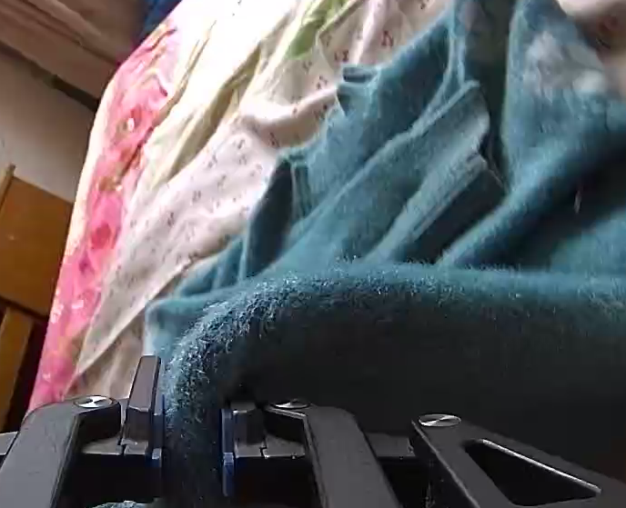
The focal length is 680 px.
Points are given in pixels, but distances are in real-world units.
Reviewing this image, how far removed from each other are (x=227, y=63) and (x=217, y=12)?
0.860 feet

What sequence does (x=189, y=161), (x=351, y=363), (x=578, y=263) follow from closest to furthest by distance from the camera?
(x=351, y=363) → (x=578, y=263) → (x=189, y=161)

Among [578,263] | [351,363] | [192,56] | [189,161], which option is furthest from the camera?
[192,56]

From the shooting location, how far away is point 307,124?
57.9cm

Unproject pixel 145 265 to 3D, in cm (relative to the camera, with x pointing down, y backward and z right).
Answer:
(1.3, -71.7, -18.0)

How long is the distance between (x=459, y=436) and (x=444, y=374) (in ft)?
0.153

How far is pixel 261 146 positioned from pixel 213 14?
54.5cm

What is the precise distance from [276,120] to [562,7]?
0.322 meters

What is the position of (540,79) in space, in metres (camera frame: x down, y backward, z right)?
(-0.081, -0.309, 0.113)

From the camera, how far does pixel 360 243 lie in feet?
1.321

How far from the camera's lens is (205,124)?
0.776m

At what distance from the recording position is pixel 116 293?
75.1 centimetres

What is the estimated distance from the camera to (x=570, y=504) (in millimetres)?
70

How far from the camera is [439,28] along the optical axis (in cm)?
41.3

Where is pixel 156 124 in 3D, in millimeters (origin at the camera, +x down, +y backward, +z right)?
(-209, -1063, -251)

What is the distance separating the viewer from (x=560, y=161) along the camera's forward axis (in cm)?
28.6

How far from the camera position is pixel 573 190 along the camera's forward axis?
285 millimetres

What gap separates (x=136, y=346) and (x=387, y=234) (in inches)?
14.58

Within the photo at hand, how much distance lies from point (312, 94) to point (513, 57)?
30.7 centimetres

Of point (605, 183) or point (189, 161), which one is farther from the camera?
point (189, 161)

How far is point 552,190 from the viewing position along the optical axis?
0.288m

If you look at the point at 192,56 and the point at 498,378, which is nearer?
the point at 498,378

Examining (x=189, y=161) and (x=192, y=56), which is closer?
(x=189, y=161)
